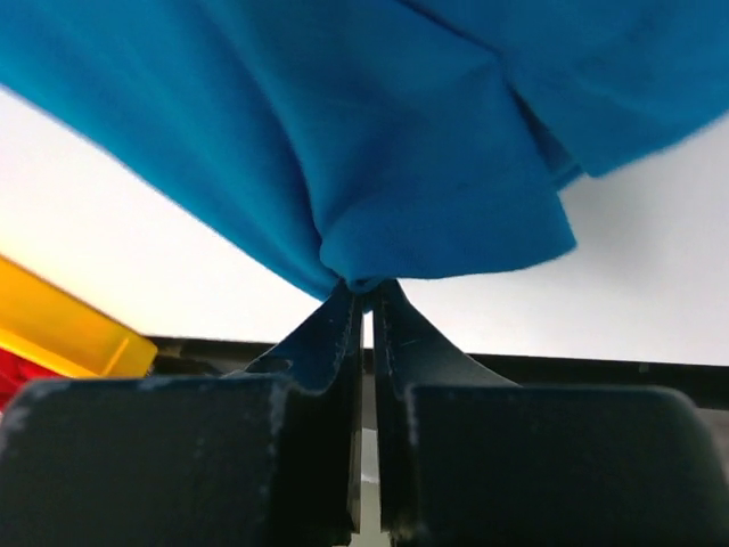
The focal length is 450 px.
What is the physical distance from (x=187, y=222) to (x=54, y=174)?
0.262ft

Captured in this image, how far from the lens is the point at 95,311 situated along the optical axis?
0.363m

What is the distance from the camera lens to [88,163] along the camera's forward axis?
0.193 m

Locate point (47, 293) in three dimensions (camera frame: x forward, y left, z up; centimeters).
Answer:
(35.2, 28.3, -2.3)

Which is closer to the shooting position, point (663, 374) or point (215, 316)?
point (663, 374)

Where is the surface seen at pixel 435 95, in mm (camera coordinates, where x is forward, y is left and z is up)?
(116, -15, 47)

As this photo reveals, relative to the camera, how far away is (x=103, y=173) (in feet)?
0.637

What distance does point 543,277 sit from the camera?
15.1cm

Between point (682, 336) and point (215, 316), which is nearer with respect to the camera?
point (682, 336)

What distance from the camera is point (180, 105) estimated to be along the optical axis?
141 millimetres

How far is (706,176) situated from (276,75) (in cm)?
11.6

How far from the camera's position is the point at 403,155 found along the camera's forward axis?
13.2 centimetres

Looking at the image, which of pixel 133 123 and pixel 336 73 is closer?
pixel 336 73

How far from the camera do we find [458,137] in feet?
0.404

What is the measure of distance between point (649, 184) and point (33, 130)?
24.3cm

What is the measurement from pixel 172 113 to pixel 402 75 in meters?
0.083

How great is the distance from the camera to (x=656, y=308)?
0.469 feet
